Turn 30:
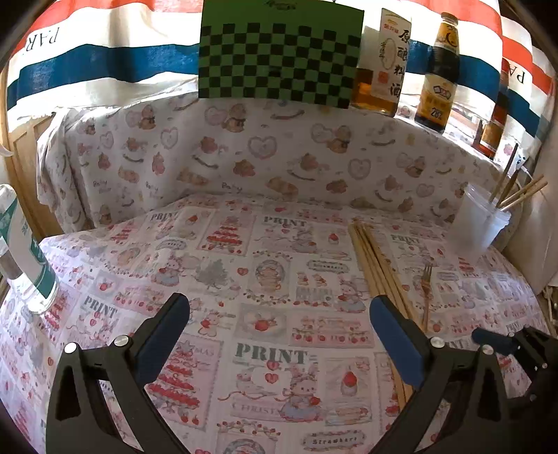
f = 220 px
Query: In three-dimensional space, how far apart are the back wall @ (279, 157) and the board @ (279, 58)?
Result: 12.6 centimeters
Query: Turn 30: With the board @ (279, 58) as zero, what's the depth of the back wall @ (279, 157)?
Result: 9.3 centimeters
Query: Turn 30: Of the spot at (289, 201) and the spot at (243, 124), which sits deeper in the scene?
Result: the spot at (289, 201)
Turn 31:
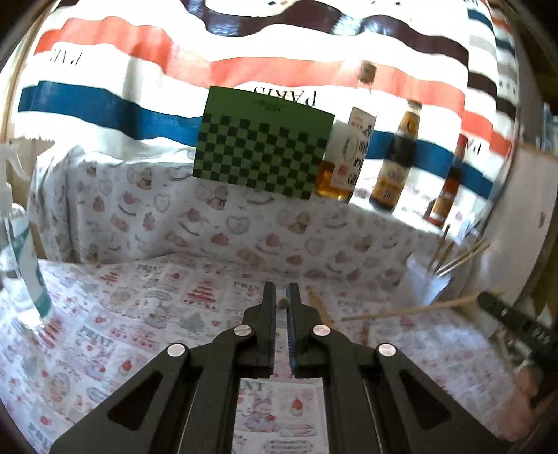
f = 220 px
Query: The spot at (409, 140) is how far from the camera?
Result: 32.9 centimeters
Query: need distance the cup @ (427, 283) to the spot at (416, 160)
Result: 24.0 centimeters
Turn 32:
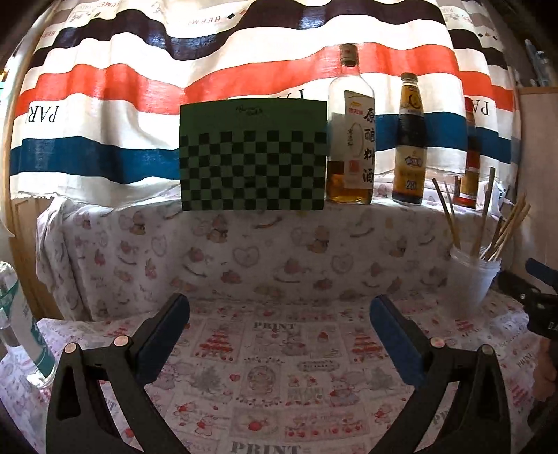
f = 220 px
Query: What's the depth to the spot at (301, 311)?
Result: 29.1 centimeters
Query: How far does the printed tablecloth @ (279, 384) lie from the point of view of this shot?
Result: 17.1 centimeters
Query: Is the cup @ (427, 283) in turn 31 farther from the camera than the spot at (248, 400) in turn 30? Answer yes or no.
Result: yes
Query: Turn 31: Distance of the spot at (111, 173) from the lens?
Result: 28.0 centimeters
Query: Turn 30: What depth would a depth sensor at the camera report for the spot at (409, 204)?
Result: 30.8 centimeters
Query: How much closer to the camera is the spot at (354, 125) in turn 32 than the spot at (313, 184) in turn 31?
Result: 4.8 centimeters
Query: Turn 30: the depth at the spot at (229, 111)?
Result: 22.6 centimeters
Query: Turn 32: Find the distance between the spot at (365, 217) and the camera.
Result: 27.9 centimeters
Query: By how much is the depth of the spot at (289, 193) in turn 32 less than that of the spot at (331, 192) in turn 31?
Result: 10.1 centimeters
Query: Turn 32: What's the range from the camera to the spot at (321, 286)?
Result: 30.3 centimeters
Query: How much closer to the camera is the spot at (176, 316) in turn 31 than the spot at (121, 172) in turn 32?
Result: 3.7 centimeters
